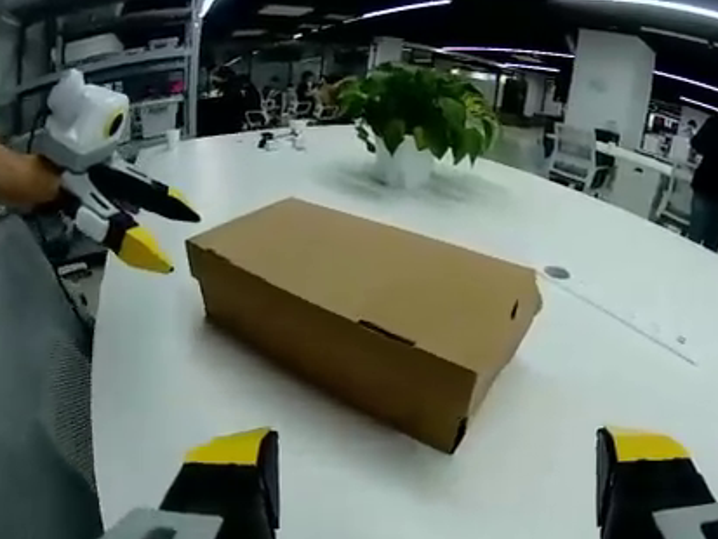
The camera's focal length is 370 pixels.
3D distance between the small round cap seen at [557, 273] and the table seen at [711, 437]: 13 in
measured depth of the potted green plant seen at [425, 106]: 27 in
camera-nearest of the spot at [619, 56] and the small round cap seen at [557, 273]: the small round cap seen at [557, 273]
